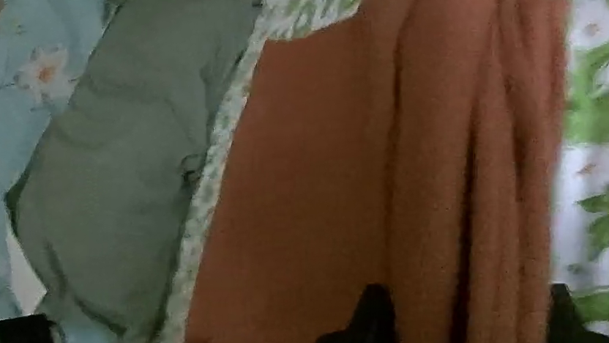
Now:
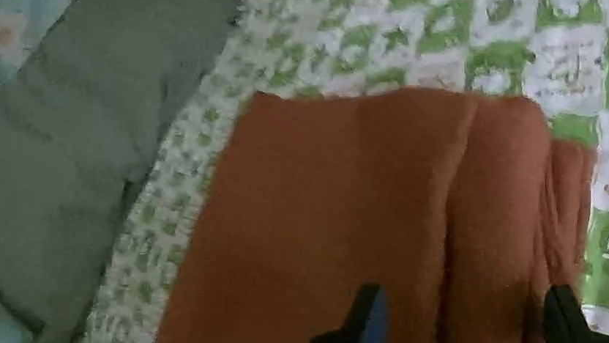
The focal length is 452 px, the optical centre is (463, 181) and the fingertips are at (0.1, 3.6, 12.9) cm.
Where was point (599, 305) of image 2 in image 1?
[593, 142]
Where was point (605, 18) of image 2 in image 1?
out of view
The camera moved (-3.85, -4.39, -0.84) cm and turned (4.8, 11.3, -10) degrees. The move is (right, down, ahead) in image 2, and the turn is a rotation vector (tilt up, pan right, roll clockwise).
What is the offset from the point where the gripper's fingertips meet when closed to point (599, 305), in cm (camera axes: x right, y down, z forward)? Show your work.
Match in image 1: (593, 142)
Lens distortion: small
Without the rotation = (593, 142) rotated by (-4.8, -11.3, 10) degrees = (502, 195)
Disparity in y = 195 − 305 = -110 px
Pixels from centre = 195 − 181 = 14 px
Depth = (focal length × move down − pixels from centre × move ahead) ÷ disparity = (452 × (-4.39) − 14 × (-0.84)) ÷ (-110) = (-1984.28 − (-11.76)) ÷ (-110) = -1972.52 ÷ (-110) = 17.9 cm
Right of the camera ≈ 5.7 cm
Down from the camera ≈ 5.2 cm
Offset = (right, down, depth) − fingertips = (5.7, 5.2, 17.9) − (0.1, 3.6, 12.9) = (5.6, 1.6, 5.0) cm
If I closed now, would that point be between the fingertips? no
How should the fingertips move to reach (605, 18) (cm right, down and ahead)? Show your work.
Match in image 1: out of view, so can't triangulate
Estimated depth ≈ 21.8 cm
Right of the camera ≈ 7.5 cm
Down from the camera ≈ -8.5 cm
Offset = (right, down, depth) − fingertips = (7.5, -8.5, 21.8) − (0.1, 3.6, 12.9) = (7.4, -12.1, 8.9) cm
If I closed now, would that point be between the fingertips? no
